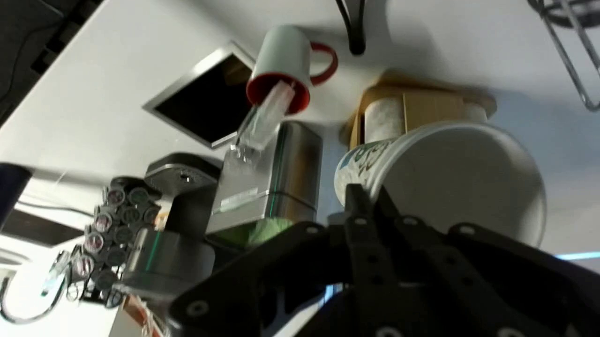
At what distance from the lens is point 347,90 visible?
602 mm

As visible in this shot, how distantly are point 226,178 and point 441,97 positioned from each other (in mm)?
436

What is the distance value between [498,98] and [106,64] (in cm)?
68.9

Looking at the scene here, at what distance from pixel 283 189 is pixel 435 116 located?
0.27 m

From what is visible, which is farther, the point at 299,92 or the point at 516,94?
the point at 516,94

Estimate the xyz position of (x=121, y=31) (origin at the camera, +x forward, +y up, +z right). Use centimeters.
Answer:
(54.4, 22.0, -28.6)

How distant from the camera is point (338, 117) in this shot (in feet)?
2.18

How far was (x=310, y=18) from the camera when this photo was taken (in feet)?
1.61

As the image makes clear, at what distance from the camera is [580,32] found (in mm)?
423

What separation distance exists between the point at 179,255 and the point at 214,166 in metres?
0.25

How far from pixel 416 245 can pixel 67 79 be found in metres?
0.76

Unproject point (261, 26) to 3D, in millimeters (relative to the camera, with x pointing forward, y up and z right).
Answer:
(511, 213, -61)

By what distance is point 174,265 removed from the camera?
2.236 ft

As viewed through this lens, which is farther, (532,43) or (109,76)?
(109,76)

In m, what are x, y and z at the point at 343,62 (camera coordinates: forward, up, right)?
(0.549, 0.172, 0.066)

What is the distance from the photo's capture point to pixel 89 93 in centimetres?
68.6

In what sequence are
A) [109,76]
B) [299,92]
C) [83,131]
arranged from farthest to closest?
[83,131] > [109,76] > [299,92]

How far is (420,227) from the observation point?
0.410 feet

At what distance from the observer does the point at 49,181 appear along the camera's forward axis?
1067 millimetres

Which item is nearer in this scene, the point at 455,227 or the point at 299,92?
the point at 455,227

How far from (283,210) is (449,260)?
1.551 ft

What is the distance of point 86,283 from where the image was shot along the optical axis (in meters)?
0.83

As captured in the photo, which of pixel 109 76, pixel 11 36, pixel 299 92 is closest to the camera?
pixel 299 92
